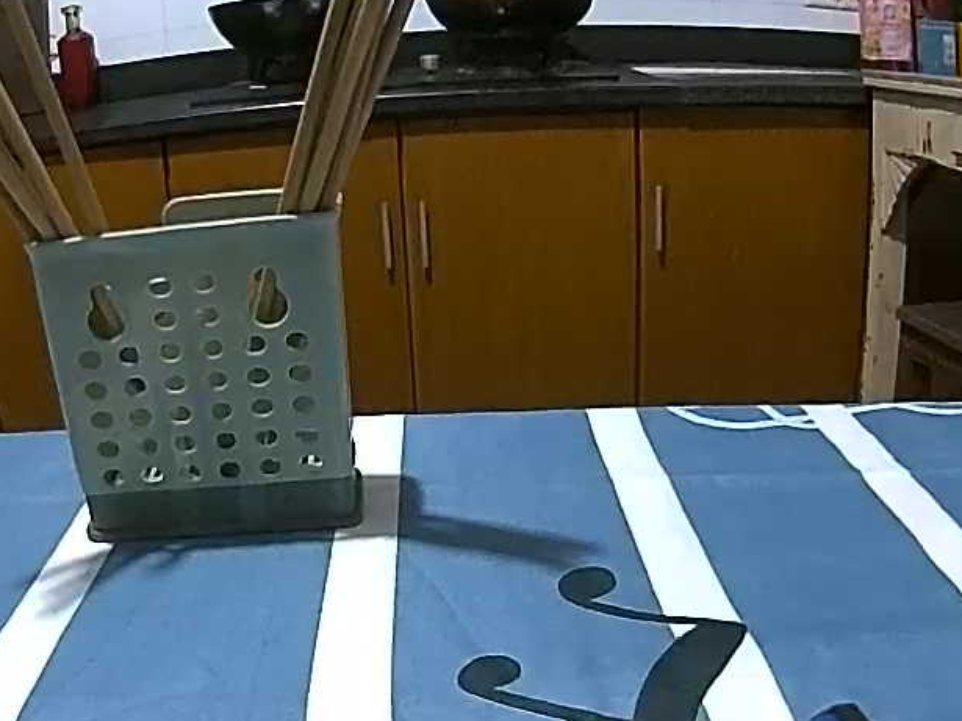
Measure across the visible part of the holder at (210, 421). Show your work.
True size ≈ 13.2 cm
Edges: (55, 378), (346, 354)
Size in the image = √((346 − 55)² + (378 − 354)²) = 292 px
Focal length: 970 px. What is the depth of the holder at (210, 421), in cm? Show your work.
Depth = focal length × true size ÷ size in the image = 970 × 13.2 ÷ 292 = 43.8 cm
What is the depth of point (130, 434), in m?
0.426
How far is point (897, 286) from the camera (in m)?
1.447
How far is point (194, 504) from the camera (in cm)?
44.1
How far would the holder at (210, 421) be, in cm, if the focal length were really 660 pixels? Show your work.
Depth = focal length × true size ÷ size in the image = 660 × 13.2 ÷ 292 = 29.8 cm
